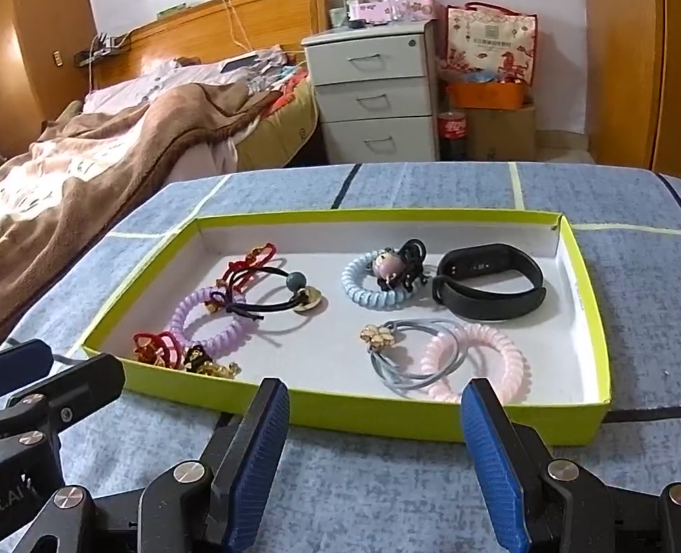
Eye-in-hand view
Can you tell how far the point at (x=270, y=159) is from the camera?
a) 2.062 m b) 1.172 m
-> b)
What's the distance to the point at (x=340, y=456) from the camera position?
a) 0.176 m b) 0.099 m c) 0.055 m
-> a)
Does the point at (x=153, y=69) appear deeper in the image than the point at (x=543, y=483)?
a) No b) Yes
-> b)
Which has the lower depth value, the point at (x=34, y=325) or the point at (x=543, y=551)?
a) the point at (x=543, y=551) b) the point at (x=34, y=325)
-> a)
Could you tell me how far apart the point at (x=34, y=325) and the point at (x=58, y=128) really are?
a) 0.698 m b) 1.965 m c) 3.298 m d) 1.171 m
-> b)
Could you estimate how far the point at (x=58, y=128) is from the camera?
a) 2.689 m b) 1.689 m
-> b)
